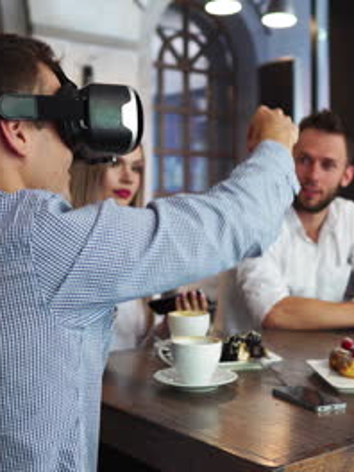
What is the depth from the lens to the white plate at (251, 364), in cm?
121.2
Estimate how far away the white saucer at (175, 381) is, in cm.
106.8
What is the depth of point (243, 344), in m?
1.24
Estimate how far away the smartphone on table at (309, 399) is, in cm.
96.1
